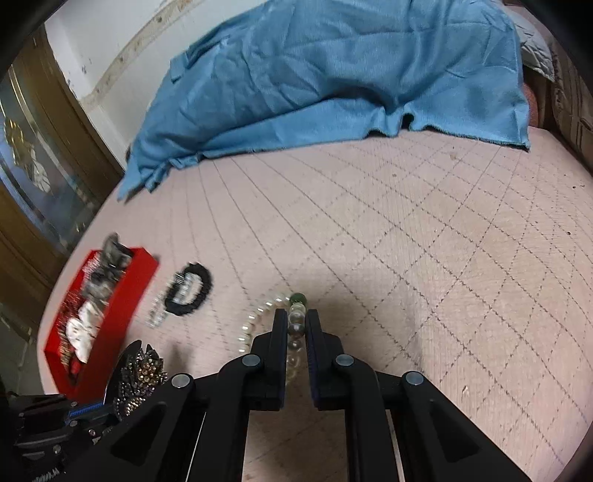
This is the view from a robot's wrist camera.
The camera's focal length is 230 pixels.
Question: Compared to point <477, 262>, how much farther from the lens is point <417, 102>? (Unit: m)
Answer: approximately 0.148m

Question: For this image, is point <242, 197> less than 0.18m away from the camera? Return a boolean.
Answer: false

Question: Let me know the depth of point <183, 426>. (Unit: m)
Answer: approximately 0.048m

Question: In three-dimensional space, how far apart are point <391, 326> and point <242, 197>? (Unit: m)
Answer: approximately 0.232m

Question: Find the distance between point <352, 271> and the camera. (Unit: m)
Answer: approximately 0.167m

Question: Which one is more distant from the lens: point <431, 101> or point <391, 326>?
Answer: point <431, 101>

